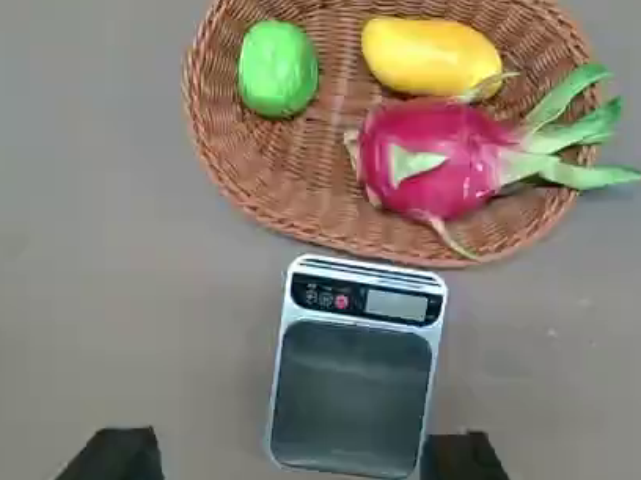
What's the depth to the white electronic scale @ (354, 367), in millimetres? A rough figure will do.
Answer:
558
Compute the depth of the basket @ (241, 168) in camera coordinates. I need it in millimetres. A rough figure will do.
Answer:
539
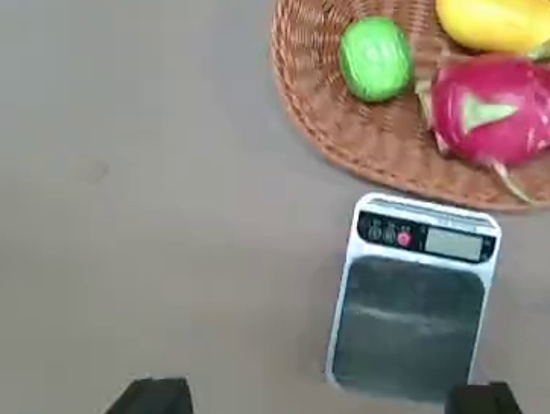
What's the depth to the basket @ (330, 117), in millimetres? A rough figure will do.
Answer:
568
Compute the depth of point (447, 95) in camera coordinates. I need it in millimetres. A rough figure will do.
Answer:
480
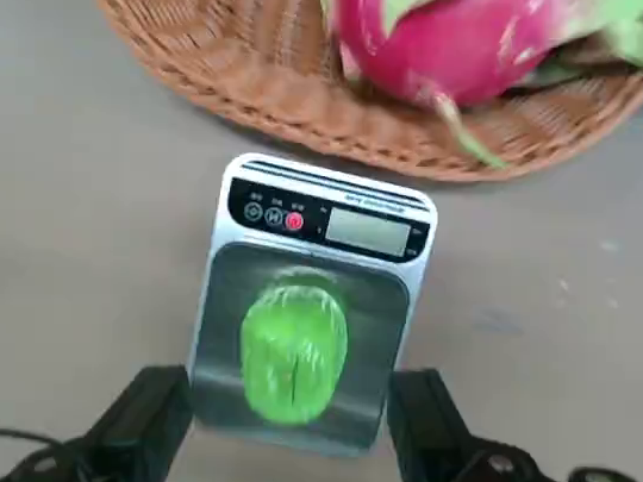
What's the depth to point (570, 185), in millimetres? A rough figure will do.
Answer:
323
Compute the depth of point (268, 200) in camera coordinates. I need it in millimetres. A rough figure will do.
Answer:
315
